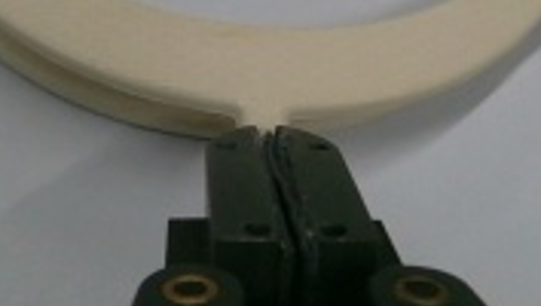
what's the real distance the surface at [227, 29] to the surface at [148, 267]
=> 4.4 cm
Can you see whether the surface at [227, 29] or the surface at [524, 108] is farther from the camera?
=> The surface at [524, 108]
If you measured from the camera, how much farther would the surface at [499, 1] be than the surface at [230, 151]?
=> 3.9 cm
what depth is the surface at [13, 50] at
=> 11.5 cm
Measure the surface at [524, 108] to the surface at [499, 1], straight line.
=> 2.6 cm
